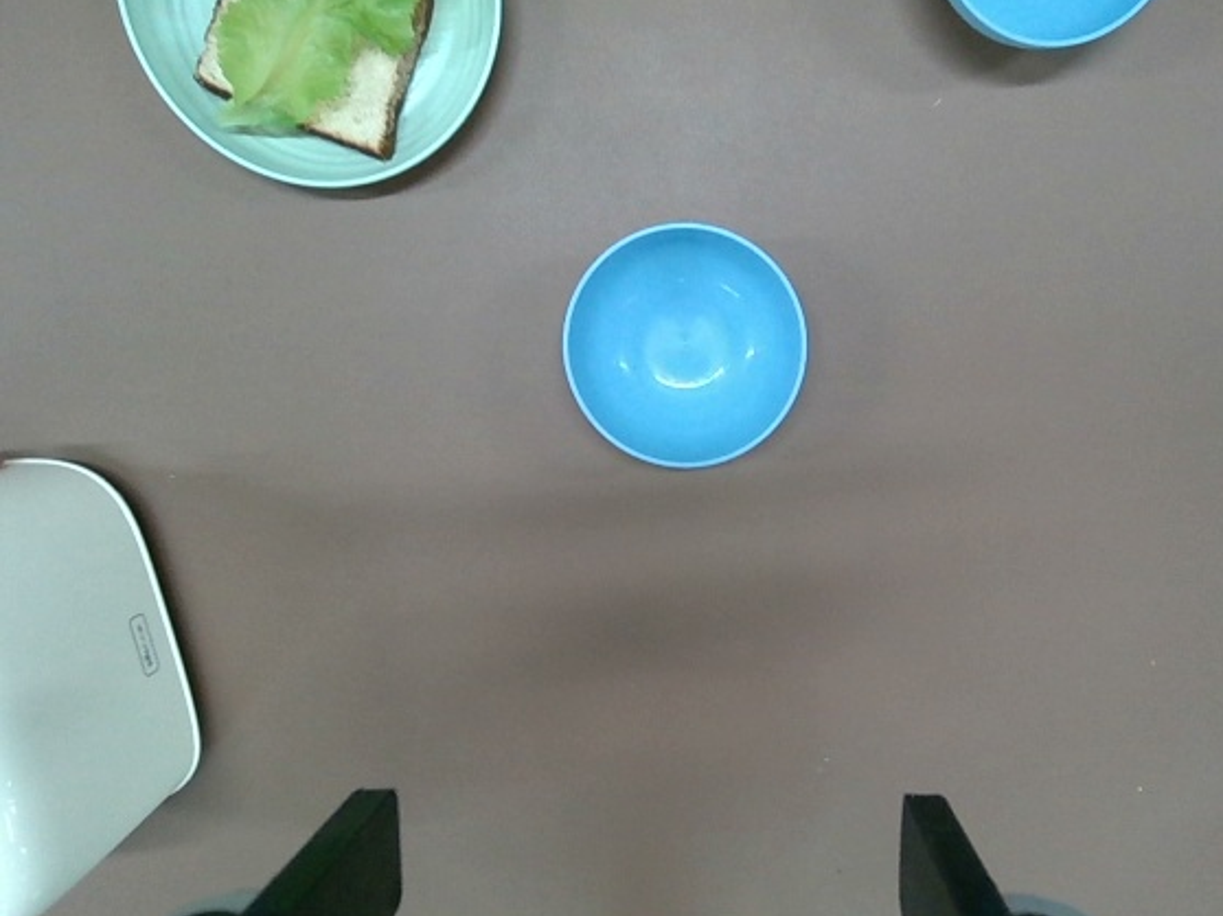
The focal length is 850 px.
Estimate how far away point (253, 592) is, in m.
0.546
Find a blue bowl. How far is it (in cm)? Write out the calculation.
Pixel: (684, 318)
Opposite edges: (684, 224), (684, 467)
Span in the image = 467 - 224 = 243 px
True span ~ 13.5 cm
Depth = focal length * true span / span in the image = 850 * 13.5 / 243 = 47.2 cm
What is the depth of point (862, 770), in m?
0.594
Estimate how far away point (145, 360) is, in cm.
51.0
